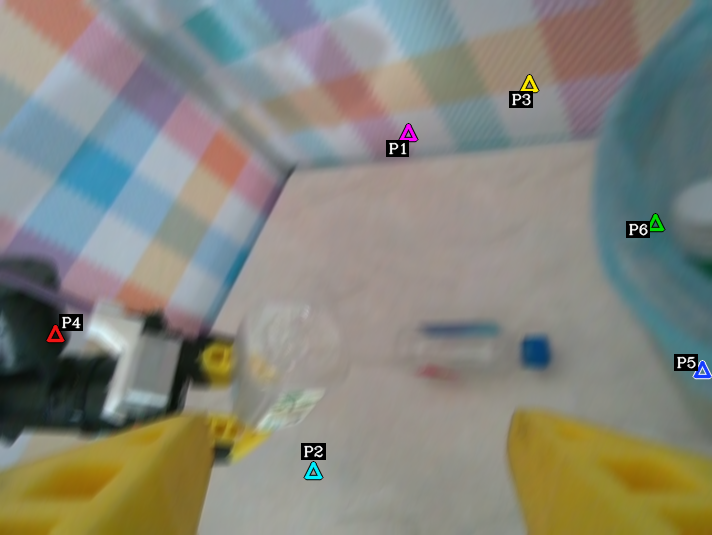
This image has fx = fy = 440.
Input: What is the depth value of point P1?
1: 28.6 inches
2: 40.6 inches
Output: 1
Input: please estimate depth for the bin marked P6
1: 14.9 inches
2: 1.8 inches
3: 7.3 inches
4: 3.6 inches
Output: 3
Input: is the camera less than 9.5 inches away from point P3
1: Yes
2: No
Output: 2
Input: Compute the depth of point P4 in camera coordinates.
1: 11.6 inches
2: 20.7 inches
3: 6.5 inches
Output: 1
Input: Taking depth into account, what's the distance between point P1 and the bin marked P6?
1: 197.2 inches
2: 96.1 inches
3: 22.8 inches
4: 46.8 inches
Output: 3
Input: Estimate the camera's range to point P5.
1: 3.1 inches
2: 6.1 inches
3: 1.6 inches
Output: 2
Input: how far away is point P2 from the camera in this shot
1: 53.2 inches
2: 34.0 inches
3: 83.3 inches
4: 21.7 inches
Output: 4
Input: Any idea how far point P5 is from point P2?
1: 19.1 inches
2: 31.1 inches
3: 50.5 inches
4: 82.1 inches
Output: 1
